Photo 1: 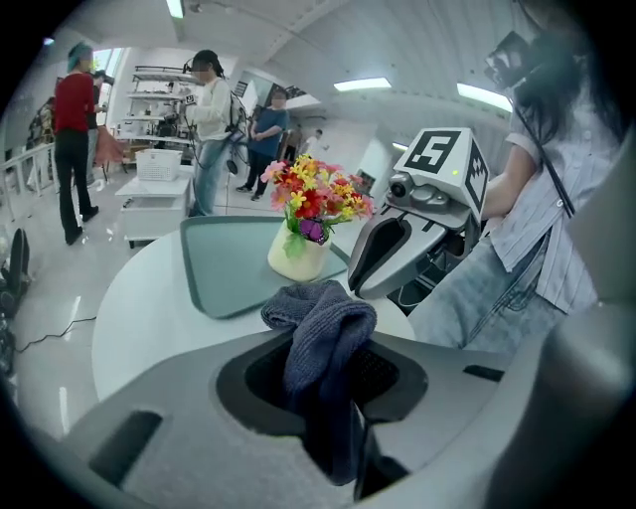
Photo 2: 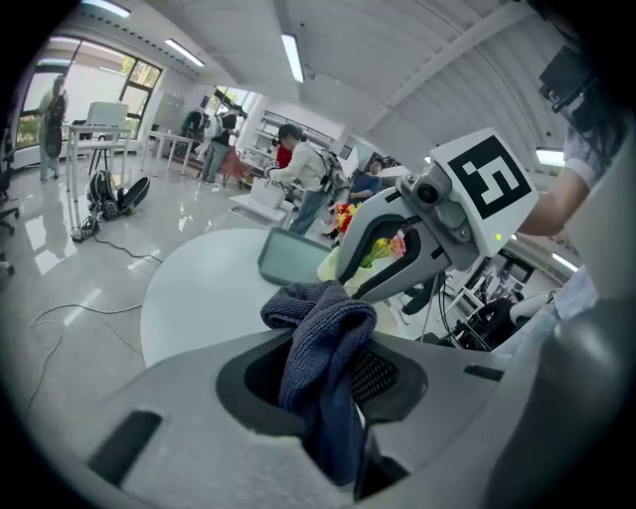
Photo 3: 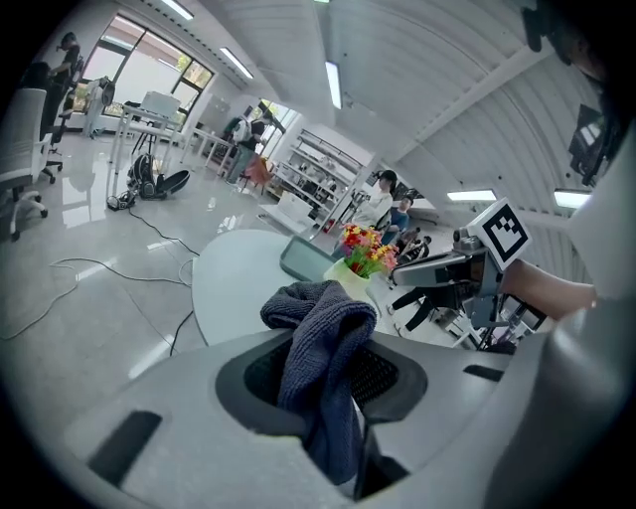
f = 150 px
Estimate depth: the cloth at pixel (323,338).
Approx. 79 mm
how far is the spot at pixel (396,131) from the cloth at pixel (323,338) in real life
Approx. 3561 mm
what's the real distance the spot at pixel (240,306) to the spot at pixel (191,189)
Approx. 2367 mm
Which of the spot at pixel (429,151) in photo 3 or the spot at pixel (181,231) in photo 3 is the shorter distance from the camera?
The spot at pixel (181,231) in photo 3
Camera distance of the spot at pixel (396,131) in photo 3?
Approx. 2238 mm
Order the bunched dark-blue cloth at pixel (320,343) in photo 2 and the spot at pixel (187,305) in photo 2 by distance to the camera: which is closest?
The bunched dark-blue cloth at pixel (320,343) in photo 2
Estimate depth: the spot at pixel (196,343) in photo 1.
Approx. 118 mm
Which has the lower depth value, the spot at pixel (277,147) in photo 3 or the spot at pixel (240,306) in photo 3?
The spot at pixel (240,306) in photo 3
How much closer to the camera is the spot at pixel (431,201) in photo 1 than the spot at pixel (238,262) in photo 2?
136 mm
